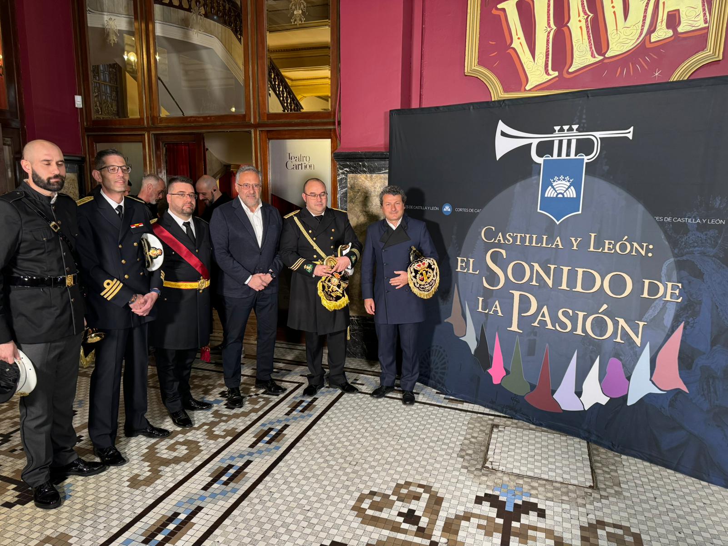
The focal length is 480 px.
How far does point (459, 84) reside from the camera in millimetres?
3943

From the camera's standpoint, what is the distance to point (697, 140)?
250 centimetres

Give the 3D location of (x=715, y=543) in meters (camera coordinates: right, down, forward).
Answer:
(1.54, 1.19, 2.12)

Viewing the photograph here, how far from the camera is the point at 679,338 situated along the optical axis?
2.64 m

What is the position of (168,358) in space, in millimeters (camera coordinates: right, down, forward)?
(-1242, 543, 3070)

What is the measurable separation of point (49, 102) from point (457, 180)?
4.18 meters

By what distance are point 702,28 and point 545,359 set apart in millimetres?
2289

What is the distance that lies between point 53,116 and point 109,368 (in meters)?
3.50

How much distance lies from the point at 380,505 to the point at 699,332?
190cm

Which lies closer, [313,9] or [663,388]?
[663,388]

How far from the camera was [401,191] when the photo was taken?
11.2 feet

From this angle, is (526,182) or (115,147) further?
(115,147)

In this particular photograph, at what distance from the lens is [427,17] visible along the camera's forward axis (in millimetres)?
3984

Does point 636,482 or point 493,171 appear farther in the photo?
point 493,171

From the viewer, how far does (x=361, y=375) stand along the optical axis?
4.01 metres

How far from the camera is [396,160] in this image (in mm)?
3746

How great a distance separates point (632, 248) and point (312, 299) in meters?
2.04

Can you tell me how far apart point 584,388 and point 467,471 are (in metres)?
0.94

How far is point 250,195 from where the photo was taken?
328 centimetres

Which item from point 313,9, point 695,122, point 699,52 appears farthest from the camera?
point 313,9

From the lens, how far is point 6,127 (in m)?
4.51

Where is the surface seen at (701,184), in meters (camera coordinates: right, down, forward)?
(1.75, -0.46, 2.51)

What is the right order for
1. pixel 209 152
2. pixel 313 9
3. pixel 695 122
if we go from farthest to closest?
pixel 209 152 > pixel 313 9 > pixel 695 122
